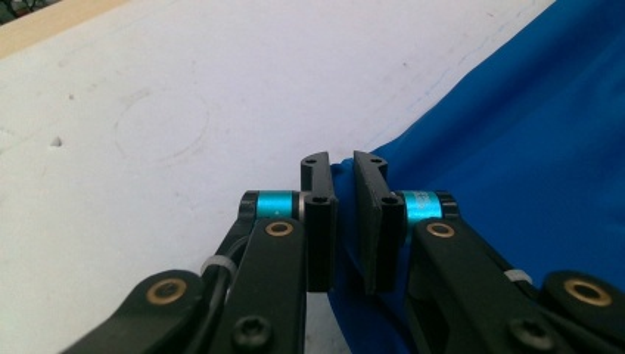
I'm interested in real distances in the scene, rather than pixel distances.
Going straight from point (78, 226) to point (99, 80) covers 96 millimetres.
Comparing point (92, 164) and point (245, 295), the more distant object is point (92, 164).
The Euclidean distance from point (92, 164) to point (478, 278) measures 176 millimetres.
